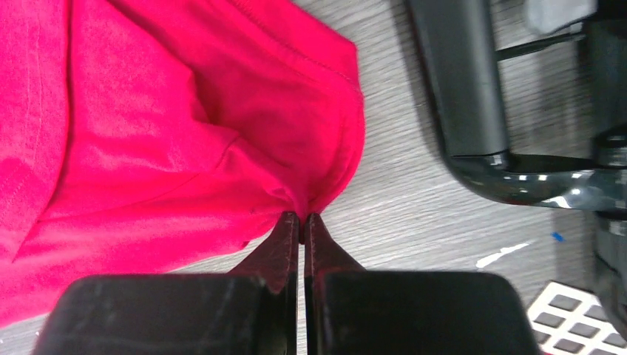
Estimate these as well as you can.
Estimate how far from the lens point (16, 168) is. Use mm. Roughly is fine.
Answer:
161 millimeters
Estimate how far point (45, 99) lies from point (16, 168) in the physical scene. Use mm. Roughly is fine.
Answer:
45 millimeters
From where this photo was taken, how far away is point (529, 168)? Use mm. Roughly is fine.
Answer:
118 millimeters
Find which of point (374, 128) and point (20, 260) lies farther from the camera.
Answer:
Point (20, 260)
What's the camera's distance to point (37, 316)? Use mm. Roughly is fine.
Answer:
218 millimeters
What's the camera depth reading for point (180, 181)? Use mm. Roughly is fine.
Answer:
154 millimeters
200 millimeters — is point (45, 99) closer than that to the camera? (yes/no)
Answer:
Yes
